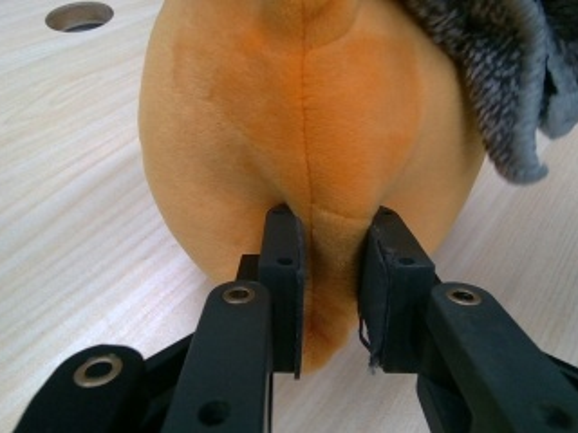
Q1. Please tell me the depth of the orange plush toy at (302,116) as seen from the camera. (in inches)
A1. 3 inches

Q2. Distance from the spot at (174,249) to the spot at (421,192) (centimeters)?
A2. 12 centimeters

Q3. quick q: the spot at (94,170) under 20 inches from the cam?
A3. Yes

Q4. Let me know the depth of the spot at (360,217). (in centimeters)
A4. 8 centimeters

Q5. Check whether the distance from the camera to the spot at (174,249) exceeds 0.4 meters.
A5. No

